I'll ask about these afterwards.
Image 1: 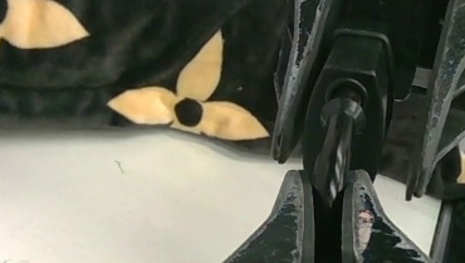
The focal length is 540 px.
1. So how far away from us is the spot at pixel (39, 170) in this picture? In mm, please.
Roughly 521 millimeters
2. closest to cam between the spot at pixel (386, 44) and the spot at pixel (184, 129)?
The spot at pixel (386, 44)
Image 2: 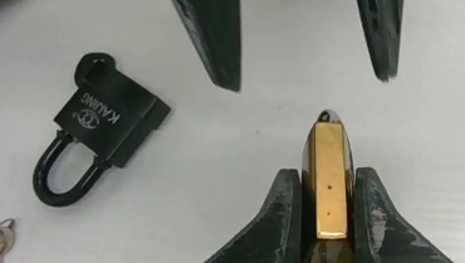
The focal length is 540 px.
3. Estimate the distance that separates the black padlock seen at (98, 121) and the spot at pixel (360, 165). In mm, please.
Roughly 156 millimeters
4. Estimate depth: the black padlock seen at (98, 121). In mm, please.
Roughly 340 millimeters
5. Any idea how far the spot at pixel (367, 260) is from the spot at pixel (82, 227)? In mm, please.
Roughly 282 millimeters
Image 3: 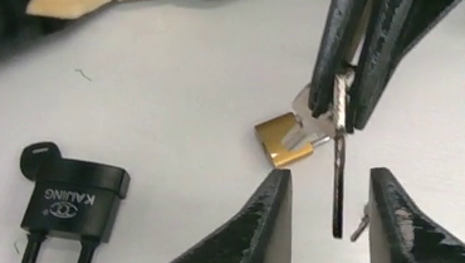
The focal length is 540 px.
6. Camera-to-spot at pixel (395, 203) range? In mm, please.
Roughly 110 millimeters
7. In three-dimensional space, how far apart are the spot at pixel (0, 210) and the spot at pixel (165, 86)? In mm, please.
Roughly 140 millimeters
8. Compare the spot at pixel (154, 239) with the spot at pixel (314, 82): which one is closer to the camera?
The spot at pixel (314, 82)
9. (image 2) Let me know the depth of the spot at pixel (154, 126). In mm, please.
Roughly 347 millimeters
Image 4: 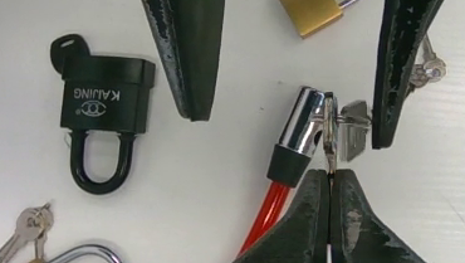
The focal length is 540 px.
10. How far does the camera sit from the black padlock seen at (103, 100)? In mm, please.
Roughly 364 millimeters
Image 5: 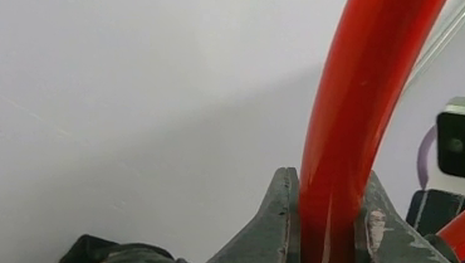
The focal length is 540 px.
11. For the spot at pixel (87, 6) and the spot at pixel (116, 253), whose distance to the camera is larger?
The spot at pixel (116, 253)
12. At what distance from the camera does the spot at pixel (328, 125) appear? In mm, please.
Roughly 96 millimeters
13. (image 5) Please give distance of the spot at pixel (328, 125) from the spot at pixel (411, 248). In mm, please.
Roughly 26 millimeters
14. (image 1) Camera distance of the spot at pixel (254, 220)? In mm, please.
Roughly 526 millimeters
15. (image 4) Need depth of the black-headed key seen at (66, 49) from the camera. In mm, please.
Roughly 399 millimeters
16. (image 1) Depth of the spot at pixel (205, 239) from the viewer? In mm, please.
Roughly 497 millimeters
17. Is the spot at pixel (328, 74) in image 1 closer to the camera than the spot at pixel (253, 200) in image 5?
Yep
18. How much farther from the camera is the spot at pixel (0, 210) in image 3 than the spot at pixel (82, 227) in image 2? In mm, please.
59 millimeters
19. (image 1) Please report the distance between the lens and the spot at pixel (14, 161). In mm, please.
Roughly 522 millimeters
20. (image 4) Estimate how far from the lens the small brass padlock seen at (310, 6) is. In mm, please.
Roughly 344 millimeters
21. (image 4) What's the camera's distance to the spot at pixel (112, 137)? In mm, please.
Roughly 385 millimeters
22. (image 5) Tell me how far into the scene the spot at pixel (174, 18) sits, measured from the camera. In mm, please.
Roughly 776 millimeters
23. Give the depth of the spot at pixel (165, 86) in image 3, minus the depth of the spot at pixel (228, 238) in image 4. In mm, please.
88 millimeters
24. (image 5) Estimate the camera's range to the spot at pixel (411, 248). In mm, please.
Roughly 88 millimeters
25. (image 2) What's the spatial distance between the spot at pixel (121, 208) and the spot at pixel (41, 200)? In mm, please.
Roughly 54 millimeters
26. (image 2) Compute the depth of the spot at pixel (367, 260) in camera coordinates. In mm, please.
Roughly 86 millimeters
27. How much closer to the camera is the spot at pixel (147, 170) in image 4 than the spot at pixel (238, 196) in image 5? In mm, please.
652 millimeters
